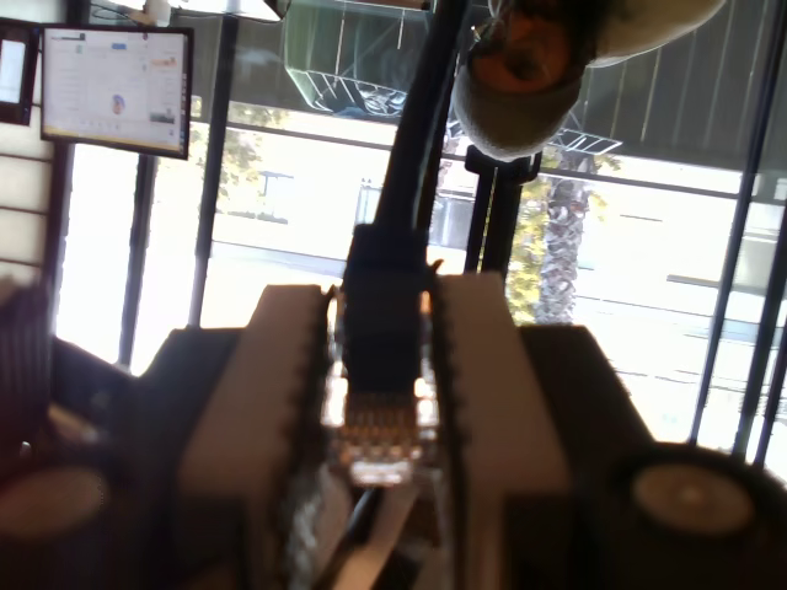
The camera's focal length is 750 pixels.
> Is the monitor located at (116,80) more than 0.6 m wide, edge to edge?
no
